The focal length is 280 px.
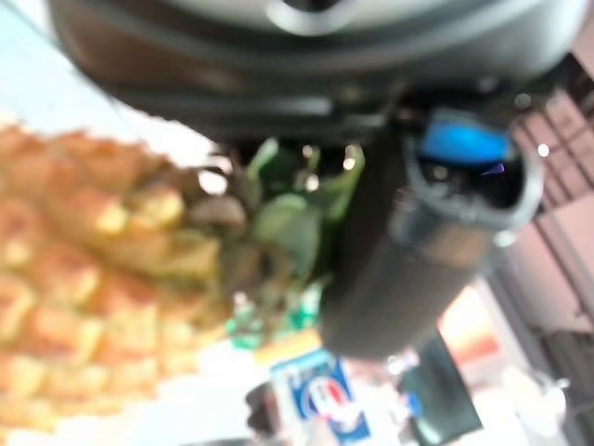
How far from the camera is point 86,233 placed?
75 millimetres

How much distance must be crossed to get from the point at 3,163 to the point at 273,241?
7.6 centimetres

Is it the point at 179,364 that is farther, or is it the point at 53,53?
the point at 53,53

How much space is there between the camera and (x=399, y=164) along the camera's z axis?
54 mm

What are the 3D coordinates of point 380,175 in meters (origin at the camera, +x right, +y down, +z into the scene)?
(0.015, -0.013, 0.061)

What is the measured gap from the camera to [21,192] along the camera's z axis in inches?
2.87

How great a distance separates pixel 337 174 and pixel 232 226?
0.133 ft

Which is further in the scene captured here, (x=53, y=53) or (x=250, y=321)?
(x=53, y=53)

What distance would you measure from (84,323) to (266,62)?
7.7cm

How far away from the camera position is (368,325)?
8.7 cm

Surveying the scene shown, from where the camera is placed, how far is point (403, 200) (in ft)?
0.165

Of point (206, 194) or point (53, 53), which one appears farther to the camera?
point (53, 53)

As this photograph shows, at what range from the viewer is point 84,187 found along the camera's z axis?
7.7 cm

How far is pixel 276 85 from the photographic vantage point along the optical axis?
0.162 ft

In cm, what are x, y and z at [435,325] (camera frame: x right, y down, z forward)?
(3.7, 2.7, 8.3)

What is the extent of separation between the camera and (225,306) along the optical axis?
8.7 cm

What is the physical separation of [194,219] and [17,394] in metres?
0.062

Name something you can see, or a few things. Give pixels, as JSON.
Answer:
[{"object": "scaly fruit", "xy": [84, 280]}]
